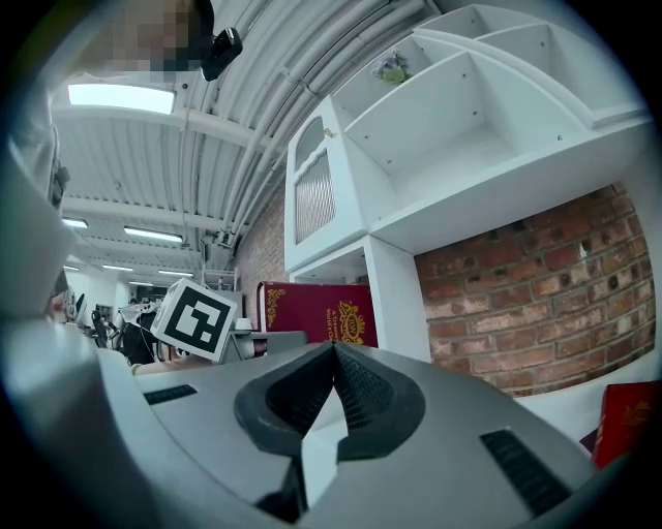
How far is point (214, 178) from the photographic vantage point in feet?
5.573

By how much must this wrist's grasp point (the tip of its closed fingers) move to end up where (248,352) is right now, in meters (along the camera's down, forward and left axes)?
(0.048, 0.046, 0.090)

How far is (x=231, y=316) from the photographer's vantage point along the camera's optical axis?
141 mm

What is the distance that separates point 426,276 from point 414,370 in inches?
18.19

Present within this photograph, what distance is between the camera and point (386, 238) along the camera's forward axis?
29.1 centimetres

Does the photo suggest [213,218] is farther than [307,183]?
Yes

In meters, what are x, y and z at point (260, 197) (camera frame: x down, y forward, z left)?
(-0.892, 1.871, 0.977)

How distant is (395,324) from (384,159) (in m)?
0.497

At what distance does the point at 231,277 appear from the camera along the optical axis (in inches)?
101.21

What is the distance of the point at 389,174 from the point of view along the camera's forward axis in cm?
49.9

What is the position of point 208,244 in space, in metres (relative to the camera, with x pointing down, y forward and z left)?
(-0.426, 2.714, 2.590)

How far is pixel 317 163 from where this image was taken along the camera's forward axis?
423mm

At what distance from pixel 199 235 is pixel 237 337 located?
12.552ft

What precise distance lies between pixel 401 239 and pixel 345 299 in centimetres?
16.8

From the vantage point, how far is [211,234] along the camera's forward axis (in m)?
2.765

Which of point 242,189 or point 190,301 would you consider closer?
point 190,301

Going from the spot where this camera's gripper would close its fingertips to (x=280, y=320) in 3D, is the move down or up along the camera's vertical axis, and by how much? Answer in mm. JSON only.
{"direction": "down", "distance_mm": 31}

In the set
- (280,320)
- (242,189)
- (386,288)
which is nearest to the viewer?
(280,320)

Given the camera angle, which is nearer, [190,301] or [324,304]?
[190,301]

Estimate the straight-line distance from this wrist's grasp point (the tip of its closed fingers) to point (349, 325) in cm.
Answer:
20.5

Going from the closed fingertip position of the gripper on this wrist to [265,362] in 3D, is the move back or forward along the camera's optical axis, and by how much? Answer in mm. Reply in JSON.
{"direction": "back", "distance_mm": 33}

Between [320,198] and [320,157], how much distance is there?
0.510 feet

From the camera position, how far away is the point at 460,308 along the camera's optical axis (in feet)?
1.201

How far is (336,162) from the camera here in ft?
1.100

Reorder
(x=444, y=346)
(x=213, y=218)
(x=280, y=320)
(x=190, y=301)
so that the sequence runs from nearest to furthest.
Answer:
(x=190, y=301)
(x=280, y=320)
(x=444, y=346)
(x=213, y=218)

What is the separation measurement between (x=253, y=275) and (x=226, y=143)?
165.6 centimetres

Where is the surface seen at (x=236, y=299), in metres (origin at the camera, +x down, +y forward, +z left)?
(0.502, 2.045, 1.424)
